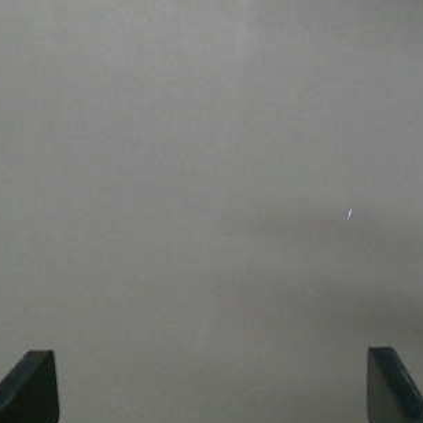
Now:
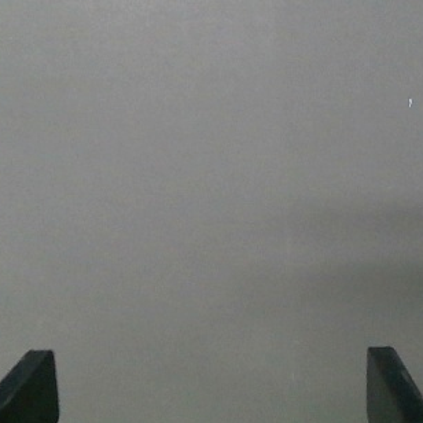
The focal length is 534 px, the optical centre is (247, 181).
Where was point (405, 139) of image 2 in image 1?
[338, 244]
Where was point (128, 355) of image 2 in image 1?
hidden
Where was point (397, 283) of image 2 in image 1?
[303, 377]
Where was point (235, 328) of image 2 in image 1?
[138, 389]
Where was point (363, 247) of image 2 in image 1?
[277, 337]
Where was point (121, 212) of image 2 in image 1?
[48, 254]
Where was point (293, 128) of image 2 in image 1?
[233, 211]
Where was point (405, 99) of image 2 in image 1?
[345, 207]
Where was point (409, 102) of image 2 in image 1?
[349, 210]
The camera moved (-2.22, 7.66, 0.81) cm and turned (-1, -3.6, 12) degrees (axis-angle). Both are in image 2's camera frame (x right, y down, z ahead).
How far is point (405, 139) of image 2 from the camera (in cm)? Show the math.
Match in image 1: (338, 244)
Lens distortion: small
With the camera's turn undone = (338, 244) rotated by (1, 3.6, -12) degrees = (383, 211)
Shift in y = 211 - 139 = 72 px
Pixels from centre = 211 - 181 = 30 px
Depth = (focal length * move down - pixels from centre * move ahead) / shift = (534 * 7.66 - 30 * 0.81) / 72 = (4090.44 - 24.3) / 72 = 4066.14 / 72 = 56.5 cm
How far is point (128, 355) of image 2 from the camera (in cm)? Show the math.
Match in image 1: hidden, so can't triangulate
Depth ≈ 62.9 cm
